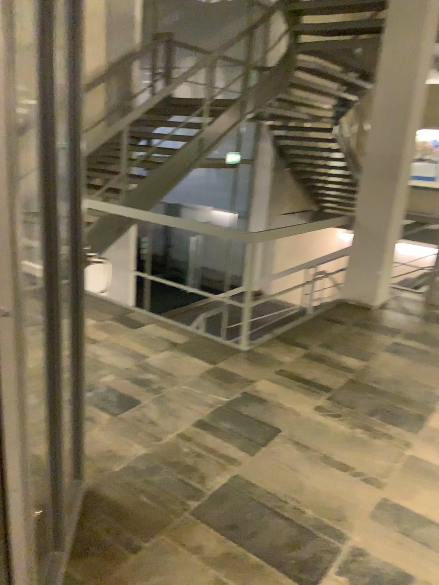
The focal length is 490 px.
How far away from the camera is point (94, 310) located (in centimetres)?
414

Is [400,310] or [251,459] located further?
[400,310]

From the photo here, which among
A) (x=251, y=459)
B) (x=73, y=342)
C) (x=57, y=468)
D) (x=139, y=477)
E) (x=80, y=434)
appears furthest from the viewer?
(x=251, y=459)

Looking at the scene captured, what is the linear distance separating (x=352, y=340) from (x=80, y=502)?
2.72 meters

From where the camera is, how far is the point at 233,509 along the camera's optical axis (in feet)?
6.72

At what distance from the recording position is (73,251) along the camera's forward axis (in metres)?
1.45

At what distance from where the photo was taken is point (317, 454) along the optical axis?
2.47 meters

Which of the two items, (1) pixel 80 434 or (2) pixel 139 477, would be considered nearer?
(1) pixel 80 434

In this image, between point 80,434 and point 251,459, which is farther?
point 251,459

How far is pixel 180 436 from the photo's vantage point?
2.55 meters

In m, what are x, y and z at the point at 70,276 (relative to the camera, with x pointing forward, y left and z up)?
(1.48, 0.45, 0.03)

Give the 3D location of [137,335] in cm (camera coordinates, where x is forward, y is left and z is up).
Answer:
(374, 63, -38)

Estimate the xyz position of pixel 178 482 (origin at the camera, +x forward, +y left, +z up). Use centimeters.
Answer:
(219, 18, -88)

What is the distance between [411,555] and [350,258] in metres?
3.34

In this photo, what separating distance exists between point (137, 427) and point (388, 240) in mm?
3385

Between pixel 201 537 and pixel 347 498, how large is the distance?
706mm

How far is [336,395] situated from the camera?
3.11 metres

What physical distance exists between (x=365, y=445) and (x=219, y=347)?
1424 mm

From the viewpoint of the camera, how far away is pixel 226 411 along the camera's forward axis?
2826mm

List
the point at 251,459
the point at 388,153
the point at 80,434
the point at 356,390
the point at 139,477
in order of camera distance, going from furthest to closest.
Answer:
the point at 388,153
the point at 356,390
the point at 251,459
the point at 139,477
the point at 80,434

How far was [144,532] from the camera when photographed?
6.19 feet

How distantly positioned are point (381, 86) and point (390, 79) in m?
0.09

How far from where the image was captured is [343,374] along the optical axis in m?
3.41
